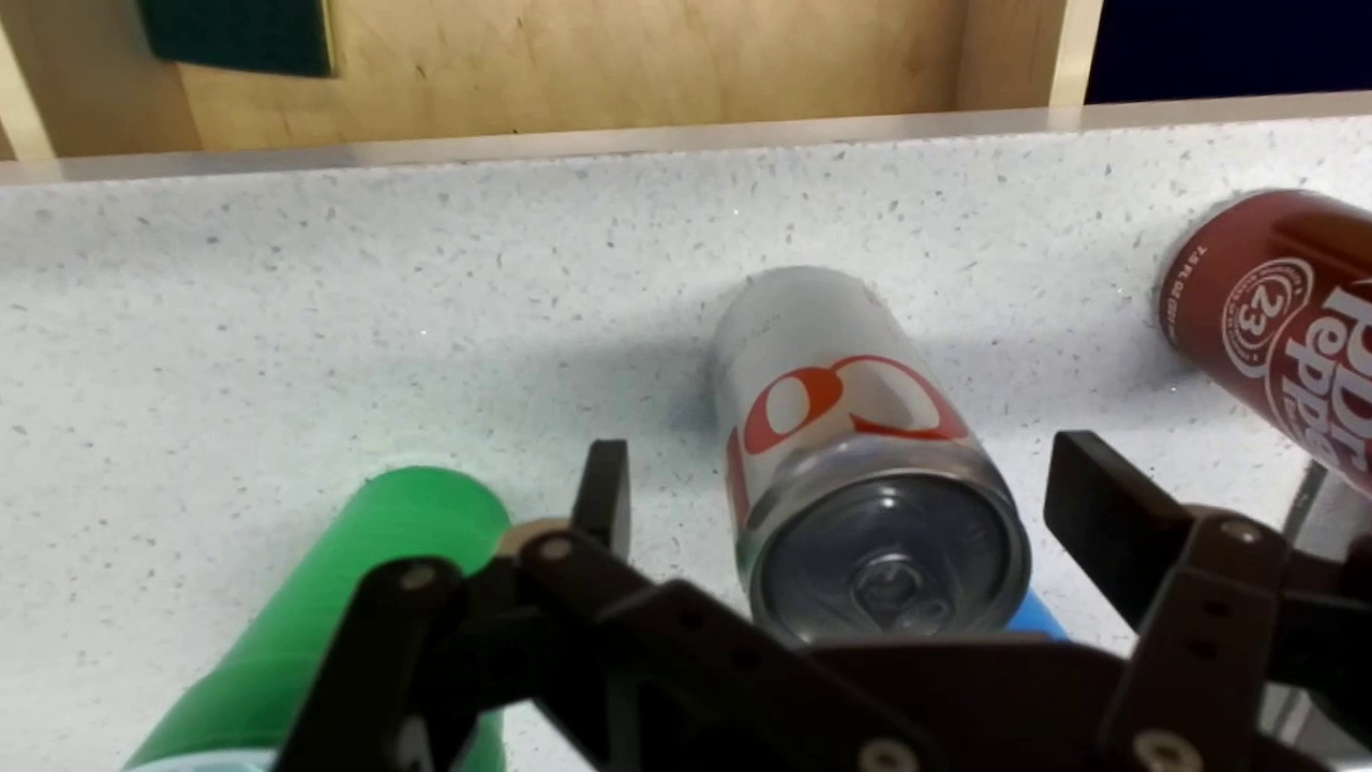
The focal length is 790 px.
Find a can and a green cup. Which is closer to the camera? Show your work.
Can: at (879, 532), depth ≈ 15.0 cm
Green cup: at (421, 513), depth ≈ 23.9 cm
Depths: 15.0 < 23.9
Answer: can
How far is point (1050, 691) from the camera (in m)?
0.09
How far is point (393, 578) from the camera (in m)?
0.11
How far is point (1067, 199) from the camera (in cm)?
22.7
